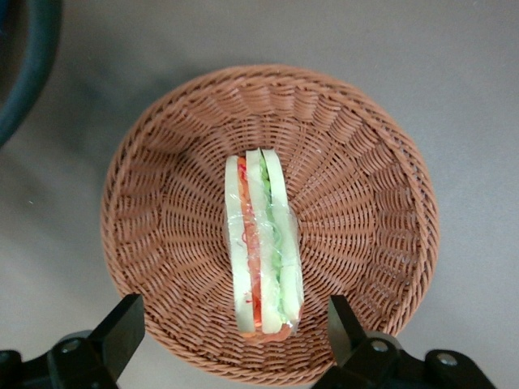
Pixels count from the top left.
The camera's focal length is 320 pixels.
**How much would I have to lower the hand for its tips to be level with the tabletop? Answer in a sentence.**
To bring its tips level with the tabletop, the hand must descend 164 mm.

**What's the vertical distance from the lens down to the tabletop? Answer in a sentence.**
The camera is 310 mm above the tabletop.

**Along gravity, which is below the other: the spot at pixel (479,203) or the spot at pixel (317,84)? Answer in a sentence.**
Of the spot at pixel (479,203) and the spot at pixel (317,84), the spot at pixel (479,203) is lower.

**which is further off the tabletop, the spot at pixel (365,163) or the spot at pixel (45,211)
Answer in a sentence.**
The one that's higher is the spot at pixel (365,163).

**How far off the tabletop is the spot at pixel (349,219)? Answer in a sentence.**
Measured up from the tabletop, the spot at pixel (349,219) is at 17 mm.

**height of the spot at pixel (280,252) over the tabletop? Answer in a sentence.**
Relative to the tabletop, the height of the spot at pixel (280,252) is 94 mm.

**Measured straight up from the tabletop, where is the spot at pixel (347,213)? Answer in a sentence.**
Measured up from the tabletop, the spot at pixel (347,213) is at 16 mm.

